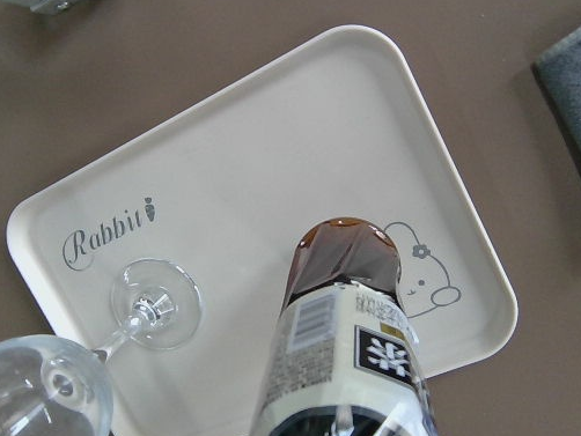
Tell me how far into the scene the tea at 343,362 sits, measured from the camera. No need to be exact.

164 mm

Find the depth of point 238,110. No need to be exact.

340 mm

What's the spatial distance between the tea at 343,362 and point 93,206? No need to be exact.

270 mm

